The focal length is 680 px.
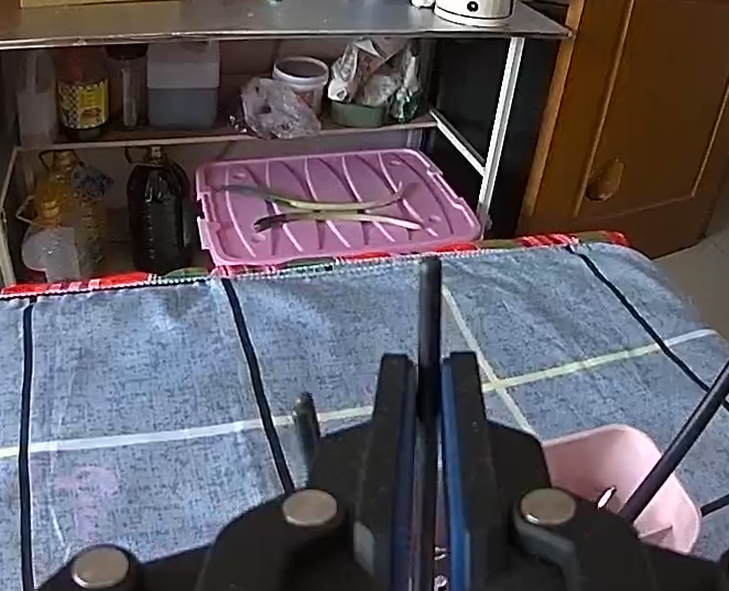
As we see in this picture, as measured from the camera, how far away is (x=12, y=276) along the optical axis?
119.6 centimetres

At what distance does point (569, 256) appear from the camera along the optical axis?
0.619m

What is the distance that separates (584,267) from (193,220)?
1.136 m

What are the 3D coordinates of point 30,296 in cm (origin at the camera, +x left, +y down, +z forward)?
(26.7, 0.8, 49.6)

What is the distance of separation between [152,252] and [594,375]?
1.280 meters

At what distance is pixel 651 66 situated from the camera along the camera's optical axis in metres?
1.398

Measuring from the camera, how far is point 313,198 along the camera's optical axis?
54.21 inches

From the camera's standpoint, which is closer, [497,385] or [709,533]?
[709,533]

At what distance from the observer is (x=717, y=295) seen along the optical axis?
5.853 feet

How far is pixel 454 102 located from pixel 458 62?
0.321 ft

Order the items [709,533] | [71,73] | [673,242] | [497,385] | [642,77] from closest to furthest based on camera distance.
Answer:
[709,533], [497,385], [71,73], [642,77], [673,242]

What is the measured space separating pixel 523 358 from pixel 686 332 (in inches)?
6.46

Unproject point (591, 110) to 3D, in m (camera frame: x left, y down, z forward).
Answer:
(-0.503, -0.403, 1.401)

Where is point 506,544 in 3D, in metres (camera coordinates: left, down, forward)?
(-0.017, 0.032, 0.081)

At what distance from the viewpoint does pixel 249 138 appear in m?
1.431

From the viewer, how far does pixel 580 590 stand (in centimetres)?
6.9

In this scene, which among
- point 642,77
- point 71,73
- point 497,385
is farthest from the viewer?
point 642,77

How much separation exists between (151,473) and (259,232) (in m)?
0.907

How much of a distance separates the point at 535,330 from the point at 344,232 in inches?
31.02

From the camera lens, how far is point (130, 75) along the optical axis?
52.26 inches

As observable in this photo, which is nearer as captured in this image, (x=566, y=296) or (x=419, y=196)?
(x=566, y=296)

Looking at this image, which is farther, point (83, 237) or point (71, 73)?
point (83, 237)

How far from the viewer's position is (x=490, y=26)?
1146mm
